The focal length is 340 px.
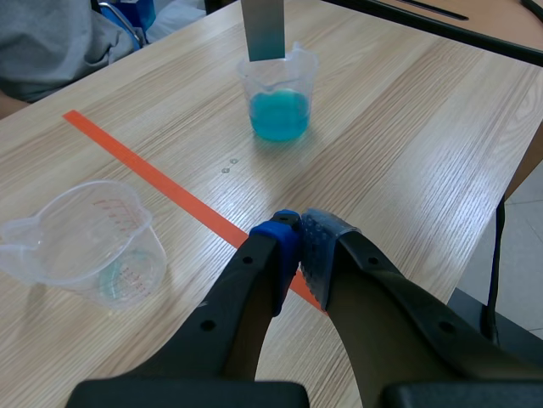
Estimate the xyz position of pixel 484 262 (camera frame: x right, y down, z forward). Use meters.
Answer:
(0.648, 0.158, 1.014)

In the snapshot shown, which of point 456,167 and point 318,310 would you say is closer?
point 318,310

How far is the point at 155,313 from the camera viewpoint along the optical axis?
30.3 centimetres

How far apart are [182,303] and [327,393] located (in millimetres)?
148

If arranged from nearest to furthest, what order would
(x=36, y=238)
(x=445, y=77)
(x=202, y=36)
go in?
(x=36, y=238) → (x=445, y=77) → (x=202, y=36)

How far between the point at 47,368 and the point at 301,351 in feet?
0.700

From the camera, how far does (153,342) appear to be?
287 mm

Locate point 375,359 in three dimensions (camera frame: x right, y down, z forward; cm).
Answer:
(2.2, 3.2, 7.1)

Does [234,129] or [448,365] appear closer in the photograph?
[448,365]

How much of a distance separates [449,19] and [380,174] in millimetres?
438

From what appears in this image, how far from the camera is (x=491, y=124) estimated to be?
0.447 metres

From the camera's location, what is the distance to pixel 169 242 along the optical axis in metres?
0.347

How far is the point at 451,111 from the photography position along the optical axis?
1.525 ft

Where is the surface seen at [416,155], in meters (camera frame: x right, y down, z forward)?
(0.177, -0.068, 0.414)

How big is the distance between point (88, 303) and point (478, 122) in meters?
0.517

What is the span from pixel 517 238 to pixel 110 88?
1301 mm

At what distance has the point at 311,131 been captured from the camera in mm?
445

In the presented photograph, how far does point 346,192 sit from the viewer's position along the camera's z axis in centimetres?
38.2

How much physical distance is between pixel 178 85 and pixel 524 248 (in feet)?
3.993

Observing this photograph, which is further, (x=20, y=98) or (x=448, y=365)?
(x=20, y=98)

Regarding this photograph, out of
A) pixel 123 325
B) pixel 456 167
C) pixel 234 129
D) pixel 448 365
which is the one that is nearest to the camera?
pixel 448 365

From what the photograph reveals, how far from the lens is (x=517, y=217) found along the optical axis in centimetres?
119.8

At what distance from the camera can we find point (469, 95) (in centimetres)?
48.5
